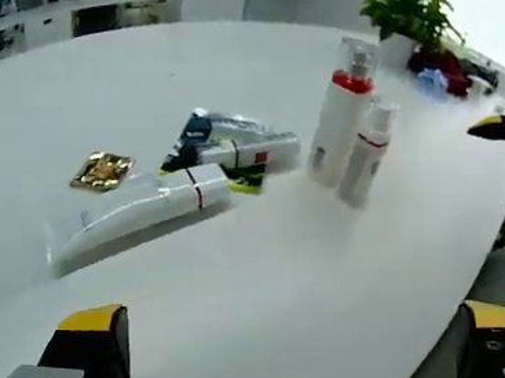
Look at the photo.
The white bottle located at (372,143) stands 4.6 inches high.
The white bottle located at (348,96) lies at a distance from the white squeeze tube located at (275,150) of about 4.2 inches.
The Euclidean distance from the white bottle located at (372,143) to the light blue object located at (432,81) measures 28.0 inches.
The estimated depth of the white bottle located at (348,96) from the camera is 10.9 inches.
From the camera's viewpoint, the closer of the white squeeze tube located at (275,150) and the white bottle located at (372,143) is the white bottle.
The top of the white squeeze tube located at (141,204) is 1.2 inches above the work surface.
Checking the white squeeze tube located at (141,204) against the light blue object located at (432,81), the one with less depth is the white squeeze tube.
